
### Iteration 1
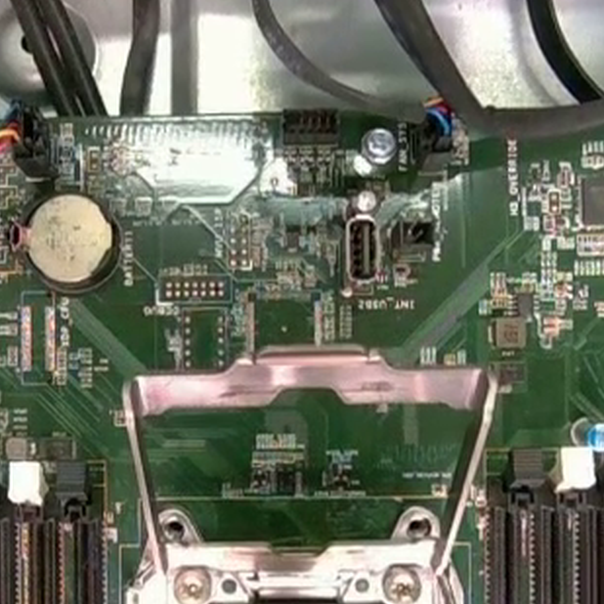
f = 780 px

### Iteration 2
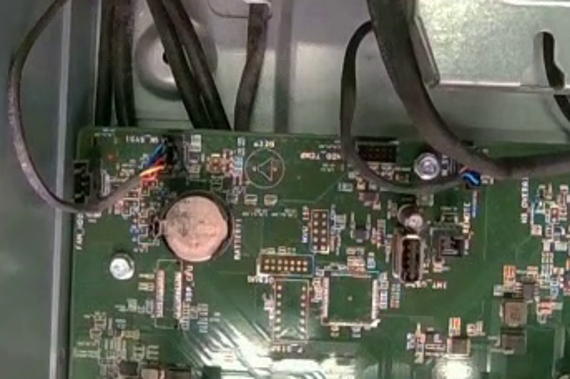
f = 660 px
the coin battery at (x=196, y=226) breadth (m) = 0.021
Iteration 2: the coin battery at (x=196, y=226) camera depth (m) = 0.201
